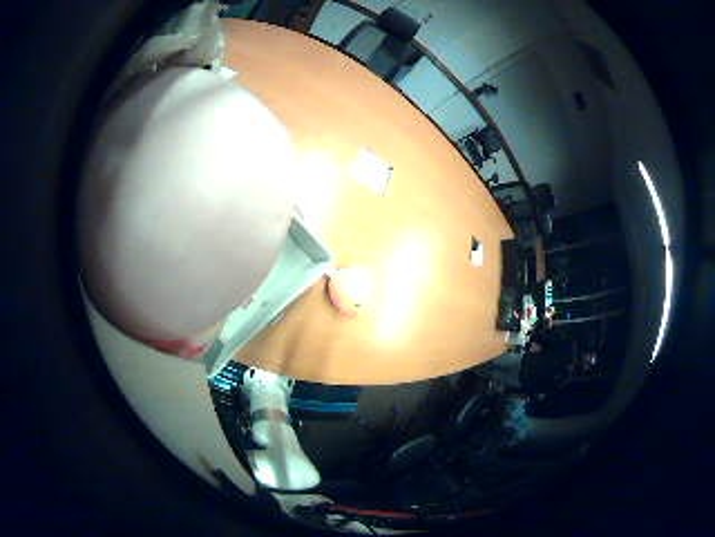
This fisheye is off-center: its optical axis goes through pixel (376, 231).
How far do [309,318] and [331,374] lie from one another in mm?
191

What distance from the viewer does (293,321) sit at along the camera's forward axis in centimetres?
36.5

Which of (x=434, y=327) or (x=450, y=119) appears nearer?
(x=434, y=327)

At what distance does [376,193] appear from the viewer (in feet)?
1.95

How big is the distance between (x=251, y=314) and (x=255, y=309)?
0.054 feet

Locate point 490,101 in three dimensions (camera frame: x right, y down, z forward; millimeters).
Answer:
(1762, -1984, 1837)

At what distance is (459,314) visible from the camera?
2.379ft

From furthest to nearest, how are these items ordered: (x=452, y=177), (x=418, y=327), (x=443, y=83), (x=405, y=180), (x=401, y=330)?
1. (x=443, y=83)
2. (x=452, y=177)
3. (x=405, y=180)
4. (x=418, y=327)
5. (x=401, y=330)

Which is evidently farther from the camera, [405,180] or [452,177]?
[452,177]

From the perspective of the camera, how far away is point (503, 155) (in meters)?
2.47

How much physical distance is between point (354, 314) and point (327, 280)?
0.13 meters

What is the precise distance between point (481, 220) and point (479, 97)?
2289 mm

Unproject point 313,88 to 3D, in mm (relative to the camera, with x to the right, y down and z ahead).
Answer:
(-267, -595, 540)

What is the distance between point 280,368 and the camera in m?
0.31

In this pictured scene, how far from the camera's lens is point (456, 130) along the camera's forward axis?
2.45m

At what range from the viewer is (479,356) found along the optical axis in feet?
2.61

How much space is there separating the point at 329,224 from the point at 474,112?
117.14 inches

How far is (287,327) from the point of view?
0.35 meters

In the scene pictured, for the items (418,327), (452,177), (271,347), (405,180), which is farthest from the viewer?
(452,177)

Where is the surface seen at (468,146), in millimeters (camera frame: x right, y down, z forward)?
(1464, -1333, 2306)

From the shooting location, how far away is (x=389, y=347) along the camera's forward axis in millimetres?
492

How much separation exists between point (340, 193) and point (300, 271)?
10.39 inches

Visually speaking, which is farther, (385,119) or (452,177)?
(452,177)
